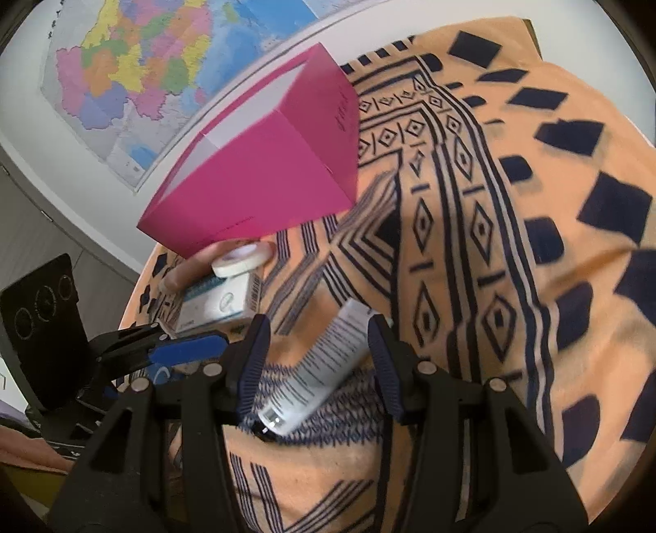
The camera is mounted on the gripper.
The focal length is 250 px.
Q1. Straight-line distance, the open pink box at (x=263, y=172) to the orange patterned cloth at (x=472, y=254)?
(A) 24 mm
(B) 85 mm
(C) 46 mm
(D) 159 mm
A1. D

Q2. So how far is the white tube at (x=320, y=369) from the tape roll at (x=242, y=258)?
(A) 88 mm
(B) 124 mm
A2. B

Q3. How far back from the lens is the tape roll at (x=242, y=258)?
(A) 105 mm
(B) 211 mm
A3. B

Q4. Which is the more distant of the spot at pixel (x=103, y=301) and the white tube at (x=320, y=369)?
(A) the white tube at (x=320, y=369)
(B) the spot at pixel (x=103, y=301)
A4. B

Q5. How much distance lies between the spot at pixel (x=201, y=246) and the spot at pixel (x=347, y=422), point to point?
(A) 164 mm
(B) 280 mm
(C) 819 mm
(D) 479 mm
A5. B

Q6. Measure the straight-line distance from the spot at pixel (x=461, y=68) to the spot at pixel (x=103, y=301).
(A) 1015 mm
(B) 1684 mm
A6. B

